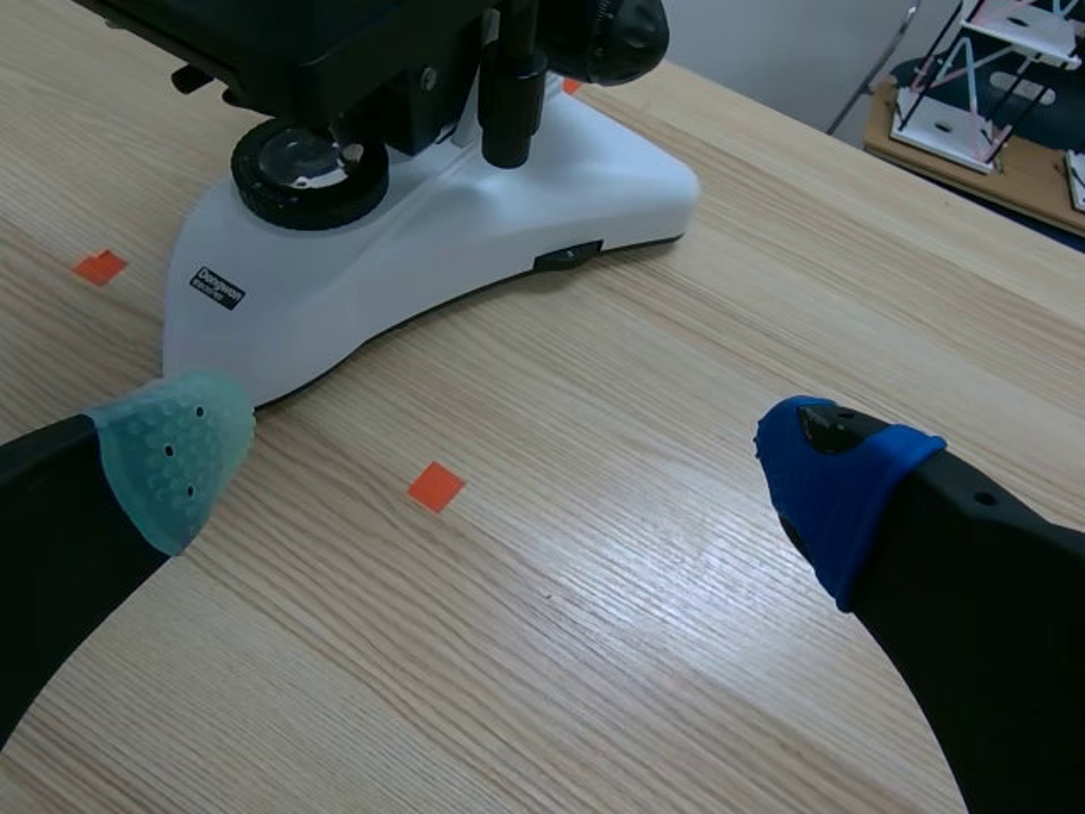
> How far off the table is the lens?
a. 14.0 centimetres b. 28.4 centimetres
b
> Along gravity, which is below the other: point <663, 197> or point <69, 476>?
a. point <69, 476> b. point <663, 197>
b
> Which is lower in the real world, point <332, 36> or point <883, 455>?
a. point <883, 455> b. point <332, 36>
b
